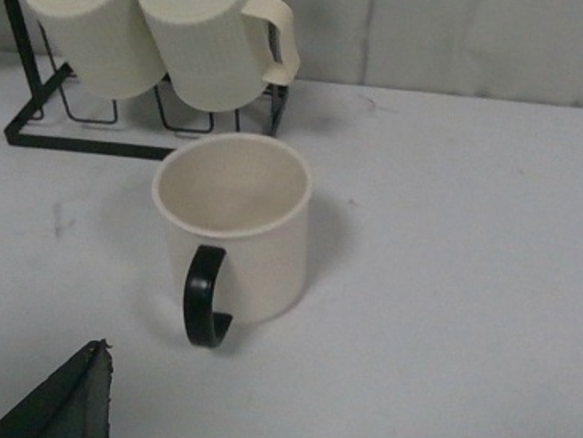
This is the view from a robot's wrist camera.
<question>Length of the straight line joining point 483,387 and point 355,98? Answer in centimetres. No need to be exact.</question>
<answer>32</answer>
<question>Which one is more in the foreground, point 483,387 or point 500,264?</question>
<answer>point 483,387</answer>
<question>Point 353,242: more than 100cm from the lens or not?</question>
<answer>No.</answer>
<question>Depth comparison between point 269,315 and point 355,98: which is farther?</question>
<answer>point 355,98</answer>
